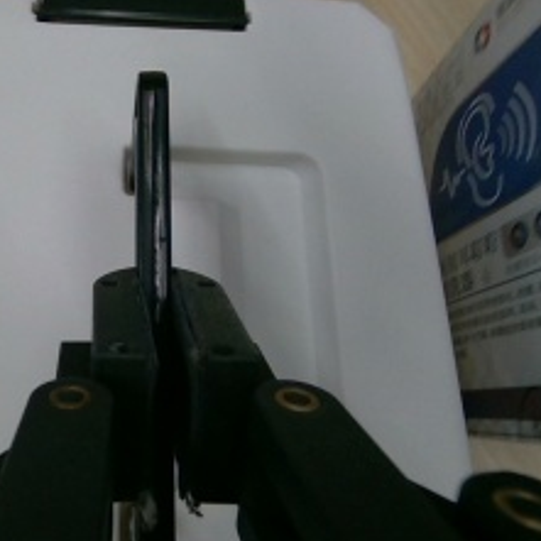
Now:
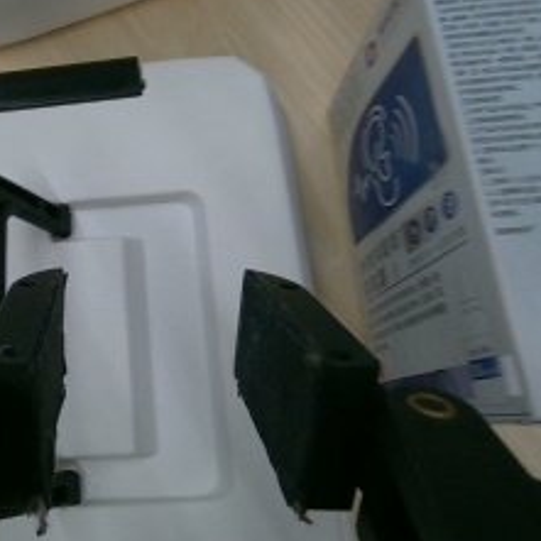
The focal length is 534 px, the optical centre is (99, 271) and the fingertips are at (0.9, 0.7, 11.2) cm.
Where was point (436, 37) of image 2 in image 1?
out of view
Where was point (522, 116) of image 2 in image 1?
out of view
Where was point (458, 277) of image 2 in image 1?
out of view
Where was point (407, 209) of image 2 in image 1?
[512, 209]
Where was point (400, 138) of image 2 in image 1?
[511, 132]
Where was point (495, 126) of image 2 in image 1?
out of view
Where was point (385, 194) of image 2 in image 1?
[483, 192]
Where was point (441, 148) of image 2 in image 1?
out of view
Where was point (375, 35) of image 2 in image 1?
[492, 15]
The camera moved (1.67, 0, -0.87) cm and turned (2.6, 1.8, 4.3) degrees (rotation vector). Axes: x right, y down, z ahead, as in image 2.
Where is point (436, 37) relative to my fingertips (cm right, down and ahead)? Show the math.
Match in image 1: out of view, so can't triangulate
Depth ≈ 14.5 cm
Right of the camera ≈ 9.3 cm
Down from the camera ≈ -6.4 cm
Offset = (right, down, depth) − fingertips = (9.3, -6.4, 14.5) − (0.9, 0.7, 11.2) = (8.4, -7.1, 3.3) cm
Is that point where the fingertips would close? no
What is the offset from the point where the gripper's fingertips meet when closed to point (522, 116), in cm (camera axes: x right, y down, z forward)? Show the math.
Match in image 1: out of view, so can't triangulate
Depth ≈ 13.6 cm
Right of the camera = (x − centre x) × depth ÷ focal length = (522 − 99) × 13.6 ÷ 534 = 10.8 cm
Down from the camera = (y − centre y) × depth ÷ focal length = (116 − 271) × 13.6 ÷ 534 = -3.9 cm
Offset = (right, down, depth) − fingertips = (10.8, -3.9, 13.6) − (0.9, 0.7, 11.2) = (9.9, -4.6, 2.4) cm
Is that point where the fingertips would close? no
